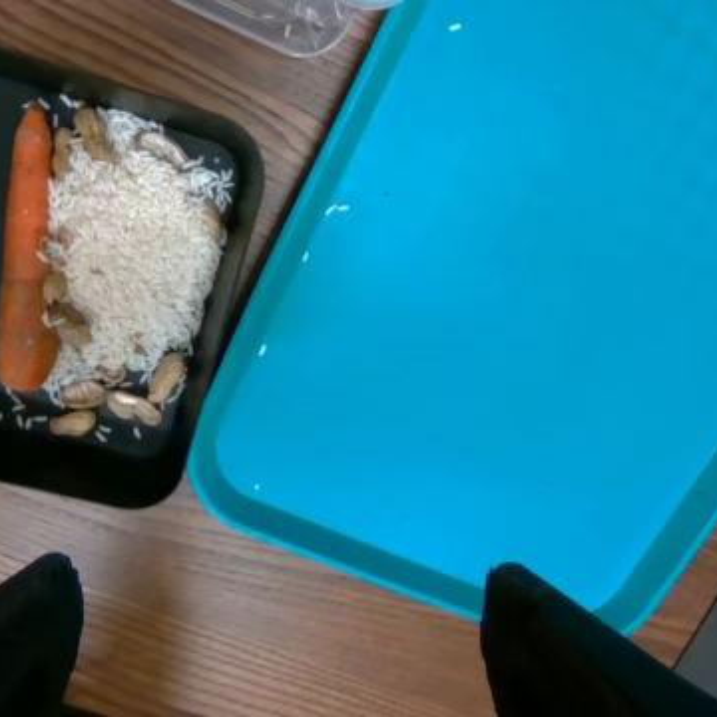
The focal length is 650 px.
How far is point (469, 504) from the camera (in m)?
0.372
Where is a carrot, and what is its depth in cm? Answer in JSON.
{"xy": [28, 341], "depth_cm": 29.4}
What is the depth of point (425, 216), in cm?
32.3
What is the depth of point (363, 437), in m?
0.354
